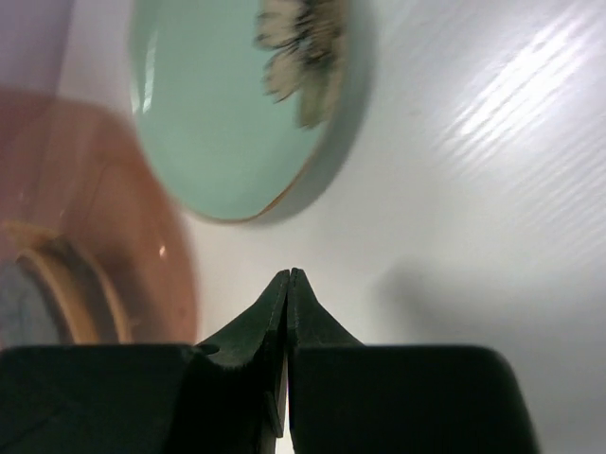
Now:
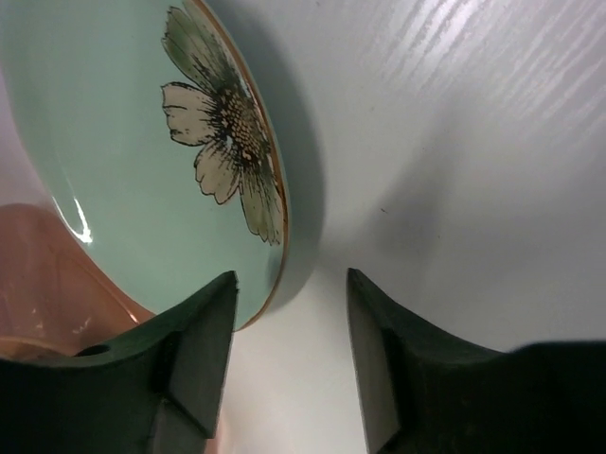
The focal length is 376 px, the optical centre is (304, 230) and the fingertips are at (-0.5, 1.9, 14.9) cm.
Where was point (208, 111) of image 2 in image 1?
[297, 17]
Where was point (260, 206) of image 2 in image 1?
[314, 98]
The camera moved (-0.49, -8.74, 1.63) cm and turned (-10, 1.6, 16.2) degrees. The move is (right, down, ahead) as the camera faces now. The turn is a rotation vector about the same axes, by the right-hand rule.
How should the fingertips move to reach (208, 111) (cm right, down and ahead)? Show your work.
Match in image 1: (297, 17)
Lens distortion: small
With the camera's turn undone = (297, 17) rotated by (10, -1.6, -16.2) degrees = (208, -66)
Disparity in y = -66 - 111 = -177 px
Pixels from centre = -66 - 230 = -296 px
Depth = (focal length · move down - pixels from centre · move ahead) / disparity = (376 · (-8.74) - (-296) · 1.63) / (-177) = (-3286.24 - (-482.48)) / (-177) = -2803.76 / (-177) = 15.8 cm
Right of the camera = (x - centre x) · depth / focal length = (208 - 304) · 15.8 / 376 = -4.0 cm
Down from the camera = (y - centre y) · depth / focal length = (111 - 230) · 15.8 / 376 = -5.0 cm
Offset = (right, down, depth) - fingertips = (-4.0, -5.0, 15.8) - (-0.5, 1.9, 14.9) = (-3.5, -6.9, 0.9) cm
If I closed now, would that point be between the fingertips? no
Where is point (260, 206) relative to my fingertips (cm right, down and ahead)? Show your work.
Match in image 1: (314, 98)
Lens distortion: small
With the camera's turn undone = (314, 98) rotated by (10, -1.6, -16.2) degrees = (254, 24)
Disparity in y = 24 - 206 = -182 px
Pixels from centre = 24 - 230 = -206 px
Depth = (focal length · move down - pixels from centre · move ahead) / disparity = (376 · (-8.74) - (-206) · 1.63) / (-182) = (-3286.24 - (-335.78)) / (-182) = -2950.46 / (-182) = 16.2 cm
Right of the camera = (x - centre x) · depth / focal length = (260 - 304) · 16.2 / 376 = -1.9 cm
Down from the camera = (y - centre y) · depth / focal length = (206 - 230) · 16.2 / 376 = -1.0 cm
Offset = (right, down, depth) - fingertips = (-1.9, -1.0, 16.2) - (-0.5, 1.9, 14.9) = (-1.4, -2.9, 1.3) cm
If I closed now, would that point be between the fingertips? no
